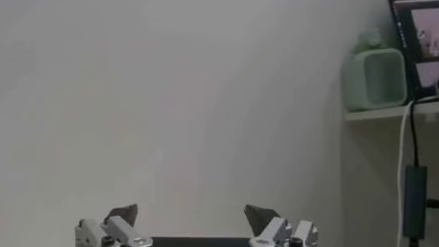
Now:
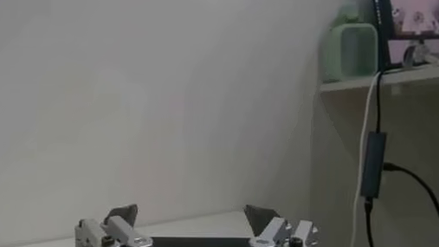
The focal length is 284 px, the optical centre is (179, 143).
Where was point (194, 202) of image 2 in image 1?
hidden
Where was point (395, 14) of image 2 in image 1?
[420, 36]
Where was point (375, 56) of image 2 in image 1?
[403, 82]
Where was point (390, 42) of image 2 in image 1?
[418, 65]
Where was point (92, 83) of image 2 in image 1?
[112, 128]
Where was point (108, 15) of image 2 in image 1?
[126, 60]
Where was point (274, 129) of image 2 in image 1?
[299, 162]
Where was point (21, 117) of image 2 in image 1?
[44, 165]
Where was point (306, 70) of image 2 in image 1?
[330, 99]
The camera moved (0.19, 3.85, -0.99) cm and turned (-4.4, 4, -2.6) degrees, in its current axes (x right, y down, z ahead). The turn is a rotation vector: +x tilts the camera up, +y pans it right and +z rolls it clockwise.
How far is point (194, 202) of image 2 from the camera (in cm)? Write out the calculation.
Match in image 1: hidden, so can't triangulate
Estimated depth ≈ 63.9 cm
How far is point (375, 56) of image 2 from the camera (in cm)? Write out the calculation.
Match in image 1: (403, 82)
Lens distortion: small
Corrected for the turn = (403, 82) rotated by (4.4, -4, 2.6) degrees = (379, 72)
Parallax in y = 72 - 56 = 16 px
Pixels from centre = 72 - 143 = -71 px
Depth = (focal length * move down - pixels from centre * move ahead) / parallax = (284 * 3.85 - (-71) * (-0.99)) / 16 = (1093.4 - 70.29) / 16 = 1023.11 / 16 = 63.9 cm
